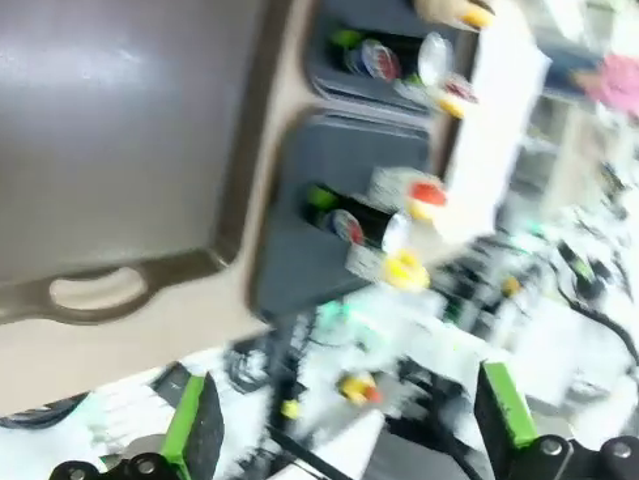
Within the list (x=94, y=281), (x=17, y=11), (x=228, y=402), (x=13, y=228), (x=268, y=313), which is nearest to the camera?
(x=17, y=11)

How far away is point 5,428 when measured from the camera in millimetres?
448

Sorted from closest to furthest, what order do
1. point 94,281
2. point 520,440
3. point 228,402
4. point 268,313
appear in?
point 520,440 → point 94,281 → point 268,313 → point 228,402

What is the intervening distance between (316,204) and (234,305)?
5.87 inches

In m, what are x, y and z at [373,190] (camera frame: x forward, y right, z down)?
(0.654, 0.074, -0.069)

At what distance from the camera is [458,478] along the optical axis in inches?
79.80

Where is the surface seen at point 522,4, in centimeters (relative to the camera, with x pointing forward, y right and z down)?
(83.9, 42.0, -48.8)

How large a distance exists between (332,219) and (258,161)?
13.6 centimetres

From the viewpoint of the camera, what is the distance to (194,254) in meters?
0.436

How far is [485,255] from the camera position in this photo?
105.91 inches

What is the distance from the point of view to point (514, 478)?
70 millimetres

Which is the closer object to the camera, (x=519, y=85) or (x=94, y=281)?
(x=94, y=281)

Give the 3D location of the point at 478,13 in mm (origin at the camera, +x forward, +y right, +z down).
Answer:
(572, 217, -309)

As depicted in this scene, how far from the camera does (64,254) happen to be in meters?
0.328

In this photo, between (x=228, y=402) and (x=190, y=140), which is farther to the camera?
(x=228, y=402)

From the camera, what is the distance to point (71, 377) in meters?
0.379

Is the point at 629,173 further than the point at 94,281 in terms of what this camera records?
Yes

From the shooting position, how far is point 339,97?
523 millimetres

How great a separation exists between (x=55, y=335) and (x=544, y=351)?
2.736 m

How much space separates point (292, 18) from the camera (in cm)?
38.2

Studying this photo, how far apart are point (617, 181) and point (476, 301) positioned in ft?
4.726

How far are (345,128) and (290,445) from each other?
76.5 centimetres

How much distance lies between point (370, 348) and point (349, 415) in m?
0.307
